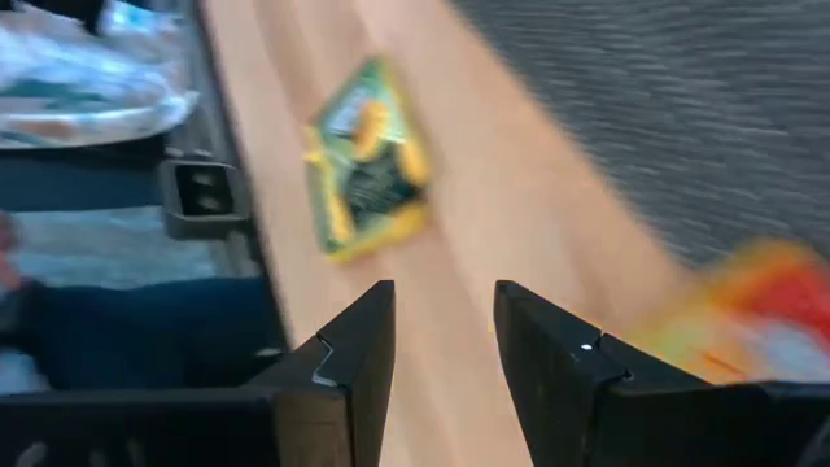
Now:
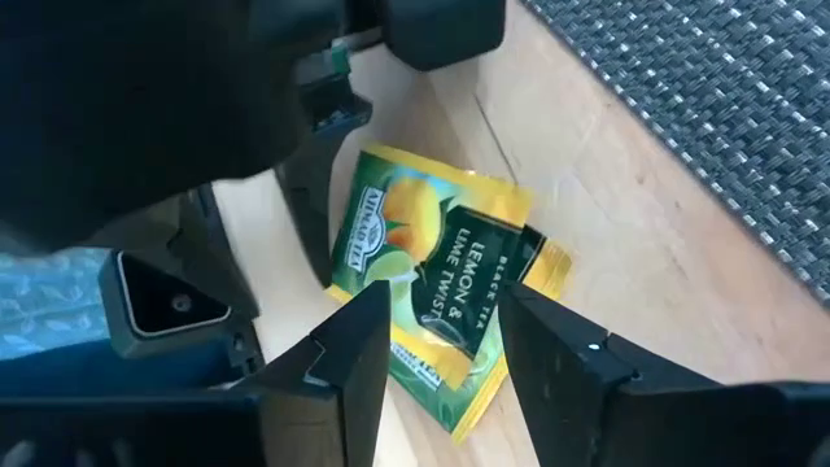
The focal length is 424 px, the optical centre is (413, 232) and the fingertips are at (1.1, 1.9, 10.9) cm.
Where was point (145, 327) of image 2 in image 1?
[187, 212]
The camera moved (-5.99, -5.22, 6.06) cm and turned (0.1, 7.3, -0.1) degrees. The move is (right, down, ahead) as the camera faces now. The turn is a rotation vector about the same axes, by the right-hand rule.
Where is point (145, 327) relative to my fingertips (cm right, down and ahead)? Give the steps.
Match in image 1: (187, 212)
Lens distortion: small
Corrected for the turn = (187, 212) rotated by (-0.1, -7.3, 0.1) degrees = (112, 211)
Parallax in y = 211 - 327 = -116 px
Pixels from centre = 211 - 232 = -21 px
Depth = (focal length * move down - pixels from centre * move ahead) / parallax = (424 * (-5.22) - (-21) * 6.06) / (-116) = (-2213.28 - (-127.26)) / (-116) = -2086.02 / (-116) = 18.0 cm
Right of the camera = (x - centre x) * depth / focal length = (145 - 413) * 18.0 / 424 = -11.4 cm
Down from the camera = (y - centre y) * depth / focal length = (327 - 232) * 18.0 / 424 = 4.0 cm
Offset = (right, down, depth) - fingertips = (-11.4, 4.0, 18.0) - (1.1, 1.9, 10.9) = (-12.5, 2.1, 7.1) cm
Between the fingers? no
